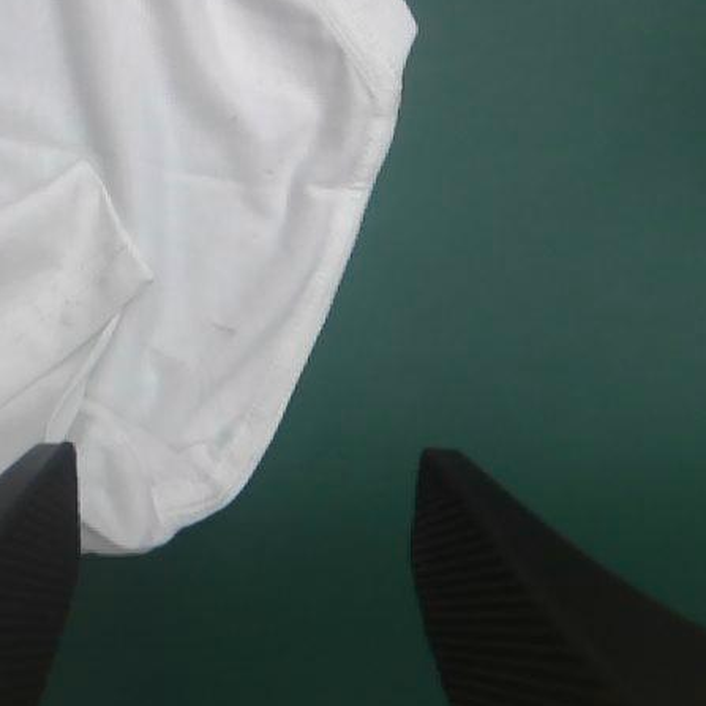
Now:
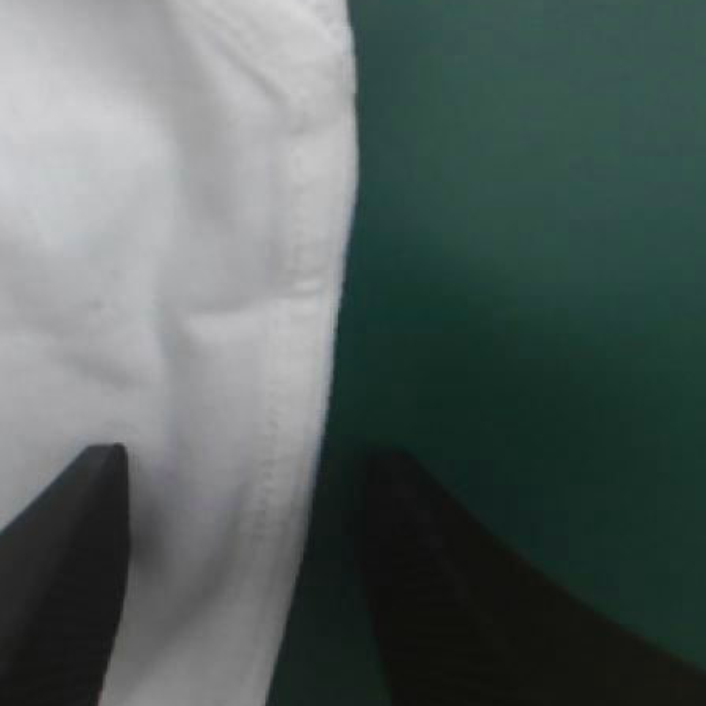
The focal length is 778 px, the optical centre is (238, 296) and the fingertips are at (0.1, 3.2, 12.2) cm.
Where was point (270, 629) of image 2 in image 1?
[298, 355]
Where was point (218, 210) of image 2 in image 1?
[336, 139]
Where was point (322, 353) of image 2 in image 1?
[358, 216]
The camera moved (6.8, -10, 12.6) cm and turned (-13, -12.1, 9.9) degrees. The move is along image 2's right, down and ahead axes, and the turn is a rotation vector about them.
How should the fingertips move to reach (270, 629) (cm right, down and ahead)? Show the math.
Same point in image 1: (298, 355)
Lens distortion: small
Corrected for the turn = (298, 355) rotated by (13, 12.1, -9.9) degrees = (464, 150)
Disparity in y = 150 − 629 = -479 px
Pixels from centre = 150 − 296 = -146 px
Depth = (focal length × move down − pixels from centre × move ahead) ÷ disparity = (778 × (-10) − (-146) × 12.6) ÷ (-479) = (-7780 − (-1839.6)) ÷ (-479) = -5940.4 ÷ (-479) = 12.4 cm
Right of the camera = (x − centre x) × depth ÷ focal length = (270 − 238) × 12.4 ÷ 778 = 0.5 cm
Down from the camera = (y − centre y) × depth ÷ focal length = (629 − 296) × 12.4 ÷ 778 = 5.3 cm
Offset = (right, down, depth) − fingertips = (0.5, 5.3, 12.4) − (0.1, 3.2, 12.2) = (0.4, 2.1, 0.2) cm
Is that point where the fingertips would close? no
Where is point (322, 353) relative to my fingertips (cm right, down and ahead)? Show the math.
Same point in image 1: (358, 216)
Lens distortion: small
Corrected for the turn = (358, 216) rotated by (13, 12.1, -9.9) degrees = (512, -18)
Disparity in y = -18 − 353 = -371 px
Pixels from centre = -18 − 296 = -314 px
Depth = (focal length × move down − pixels from centre × move ahead) ÷ disparity = (778 × (-10) − (-314) × 12.6) ÷ (-371) = (-7780 − (-3956.4)) ÷ (-371) = -3823.6 ÷ (-371) = 10.3 cm
Right of the camera = (x − centre x) × depth ÷ focal length = (322 − 238) × 10.3 ÷ 778 = 1.1 cm
Down from the camera = (y − centre y) × depth ÷ focal length = (353 − 296) × 10.3 ÷ 778 = 0.8 cm
Offset = (right, down, depth) − fingertips = (1.1, 0.8, 10.3) − (0.1, 3.2, 12.2) = (1.0, -2.4, -1.9) cm
Is that point where the fingertips would close? no
